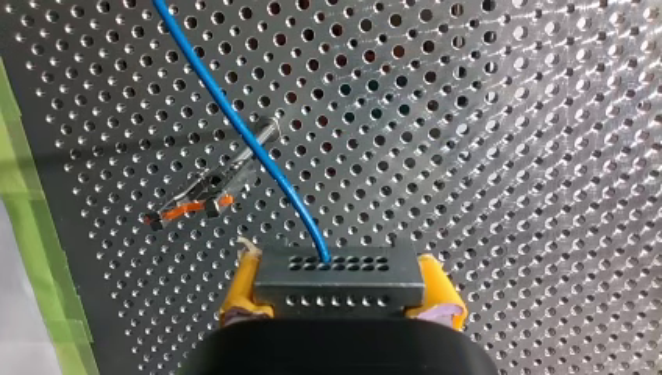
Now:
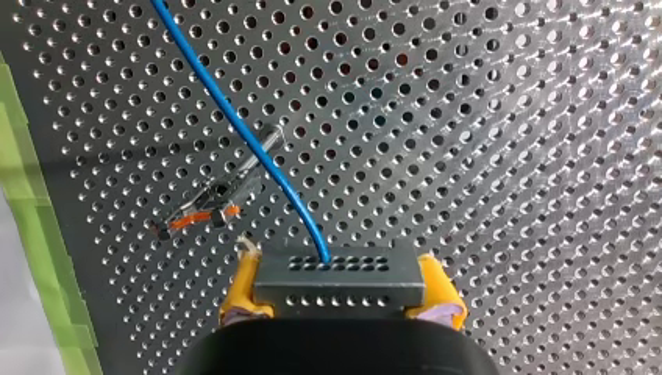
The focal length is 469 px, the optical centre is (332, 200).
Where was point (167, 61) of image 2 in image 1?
[162, 53]
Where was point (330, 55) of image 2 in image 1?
[326, 47]
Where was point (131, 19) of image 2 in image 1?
[125, 10]
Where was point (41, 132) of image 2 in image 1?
[34, 124]
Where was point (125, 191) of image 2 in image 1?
[120, 184]
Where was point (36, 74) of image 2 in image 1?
[29, 65]
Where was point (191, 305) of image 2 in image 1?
[186, 300]
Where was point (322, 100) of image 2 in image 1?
[318, 93]
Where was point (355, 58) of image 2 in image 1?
[351, 50]
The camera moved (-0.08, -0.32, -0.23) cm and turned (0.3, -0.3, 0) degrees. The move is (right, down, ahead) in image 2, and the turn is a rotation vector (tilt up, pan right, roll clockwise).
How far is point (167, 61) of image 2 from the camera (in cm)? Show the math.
Same point in image 1: (162, 53)
Lens distortion: small
Without the rotation = (162, 53) rotated by (-0.3, 0.3, 0) degrees = (165, 56)
Parallax in y = 56 - 61 = -5 px, too small to triangulate
Depth ≈ 33.4 cm
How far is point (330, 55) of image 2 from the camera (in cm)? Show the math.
Same point in image 1: (326, 47)
Lens distortion: small
Without the rotation = (326, 47) rotated by (-0.3, 0.3, 0) degrees = (328, 50)
Parallax in y = 50 - 55 = -5 px, too small to triangulate
Depth ≈ 32.7 cm
